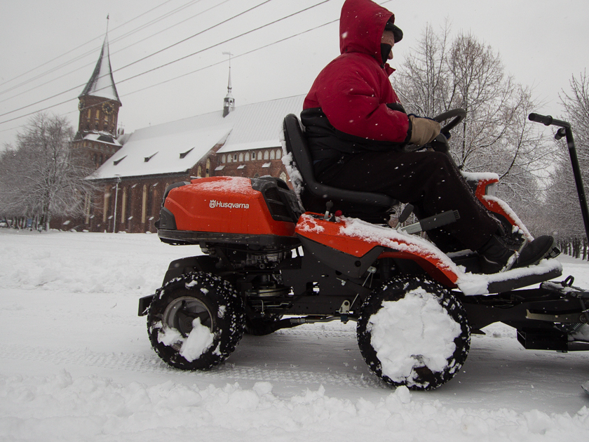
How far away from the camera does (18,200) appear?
45231 millimetres

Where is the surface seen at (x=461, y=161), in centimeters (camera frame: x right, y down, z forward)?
(614, -218, 1522)

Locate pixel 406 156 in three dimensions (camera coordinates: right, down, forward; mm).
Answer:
(610, -350, 2289)

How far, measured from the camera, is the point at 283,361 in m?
2.88

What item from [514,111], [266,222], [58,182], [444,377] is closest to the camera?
[444,377]

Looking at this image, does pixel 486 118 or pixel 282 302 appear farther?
pixel 486 118

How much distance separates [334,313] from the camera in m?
2.51

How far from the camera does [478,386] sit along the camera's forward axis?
2302mm

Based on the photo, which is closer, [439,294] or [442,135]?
[439,294]

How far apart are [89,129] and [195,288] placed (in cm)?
6939

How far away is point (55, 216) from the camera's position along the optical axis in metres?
46.4

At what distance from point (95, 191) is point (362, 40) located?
54502 millimetres

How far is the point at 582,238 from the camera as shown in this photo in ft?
80.3

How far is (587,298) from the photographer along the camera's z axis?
2127 mm

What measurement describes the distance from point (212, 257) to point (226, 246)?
0.85 ft

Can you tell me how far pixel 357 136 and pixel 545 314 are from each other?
1388 mm

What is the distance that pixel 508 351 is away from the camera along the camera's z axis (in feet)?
10.3

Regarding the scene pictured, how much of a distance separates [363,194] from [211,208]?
91 centimetres

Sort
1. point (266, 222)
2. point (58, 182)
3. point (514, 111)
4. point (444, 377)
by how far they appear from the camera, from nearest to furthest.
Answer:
point (444, 377), point (266, 222), point (514, 111), point (58, 182)

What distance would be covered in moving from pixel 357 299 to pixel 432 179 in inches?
31.7

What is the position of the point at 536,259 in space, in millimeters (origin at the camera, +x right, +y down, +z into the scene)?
(1241, 200, 2094)

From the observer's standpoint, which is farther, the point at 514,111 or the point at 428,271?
the point at 514,111

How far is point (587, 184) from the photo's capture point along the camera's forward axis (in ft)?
50.5
